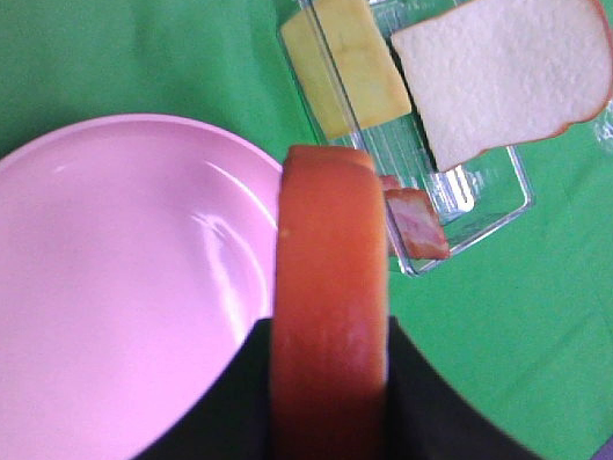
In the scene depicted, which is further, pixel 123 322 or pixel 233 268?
pixel 233 268

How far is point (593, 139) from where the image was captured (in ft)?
1.774

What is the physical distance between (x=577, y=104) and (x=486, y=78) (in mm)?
61

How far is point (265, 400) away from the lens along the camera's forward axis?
0.092 meters

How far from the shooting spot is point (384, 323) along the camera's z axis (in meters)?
0.092

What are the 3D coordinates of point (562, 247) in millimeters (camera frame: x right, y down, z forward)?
(224, 15, 499)

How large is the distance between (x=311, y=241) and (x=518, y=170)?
1.168ft

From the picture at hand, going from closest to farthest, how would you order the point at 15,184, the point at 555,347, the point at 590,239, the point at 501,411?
1. the point at 15,184
2. the point at 501,411
3. the point at 555,347
4. the point at 590,239

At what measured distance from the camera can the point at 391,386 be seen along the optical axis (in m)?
0.094

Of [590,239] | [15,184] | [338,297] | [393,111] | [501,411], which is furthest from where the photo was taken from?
[590,239]

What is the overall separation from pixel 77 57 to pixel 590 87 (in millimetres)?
298

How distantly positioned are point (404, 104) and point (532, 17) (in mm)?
120

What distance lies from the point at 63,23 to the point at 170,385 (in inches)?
7.71

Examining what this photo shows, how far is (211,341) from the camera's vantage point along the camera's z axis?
1.026 ft

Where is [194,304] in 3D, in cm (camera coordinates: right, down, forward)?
(-6.0, 3.9, 30.9)

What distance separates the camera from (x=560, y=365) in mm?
481

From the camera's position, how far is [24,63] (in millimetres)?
289

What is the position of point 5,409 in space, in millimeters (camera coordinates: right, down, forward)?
(-133, 79, 263)

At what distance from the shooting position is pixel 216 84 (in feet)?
1.117

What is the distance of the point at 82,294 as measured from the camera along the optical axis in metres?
0.284

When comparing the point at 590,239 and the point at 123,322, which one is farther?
the point at 590,239

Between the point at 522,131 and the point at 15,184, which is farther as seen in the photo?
the point at 522,131

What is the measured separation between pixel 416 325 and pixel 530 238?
14.6 centimetres
